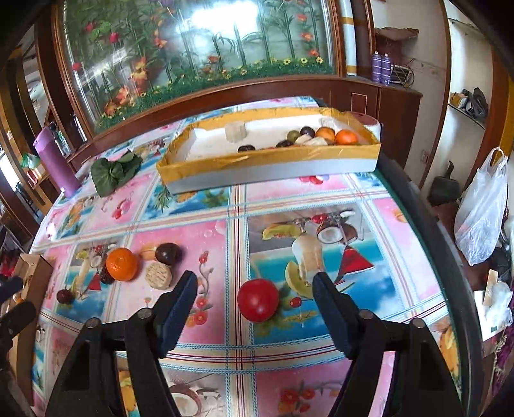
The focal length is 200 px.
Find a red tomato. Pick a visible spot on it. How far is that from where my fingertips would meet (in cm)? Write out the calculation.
Where the fingertips would meet: at (255, 275), depth ≈ 12.9 cm
Red tomato: at (258, 299), depth ≈ 12.5 cm
Forward = object depth − fingertip depth = 12.5 − 12.9 = -0.4 cm
Right of the fingertips ≈ 0.2 cm
Down from the fingertips ≈ 1.6 cm
Distance = √(forward² + right² + down²) = √((-0.4)² + 0.2² + 1.6²) = 1.7 cm
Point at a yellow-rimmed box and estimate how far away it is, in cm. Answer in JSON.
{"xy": [267, 160], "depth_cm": 21.5}
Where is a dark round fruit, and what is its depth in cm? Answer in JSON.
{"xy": [169, 253], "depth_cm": 16.7}
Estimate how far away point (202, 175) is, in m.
0.228
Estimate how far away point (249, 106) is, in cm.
40.8
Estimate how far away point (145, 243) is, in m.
0.206
